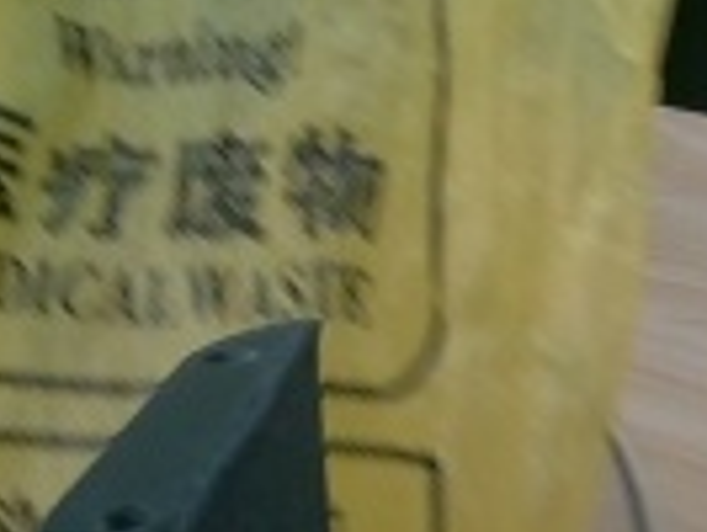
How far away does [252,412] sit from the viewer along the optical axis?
8.1 centimetres

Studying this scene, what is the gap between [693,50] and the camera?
147.7cm

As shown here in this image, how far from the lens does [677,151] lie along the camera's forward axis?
1.668ft

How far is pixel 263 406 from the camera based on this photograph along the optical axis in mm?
82
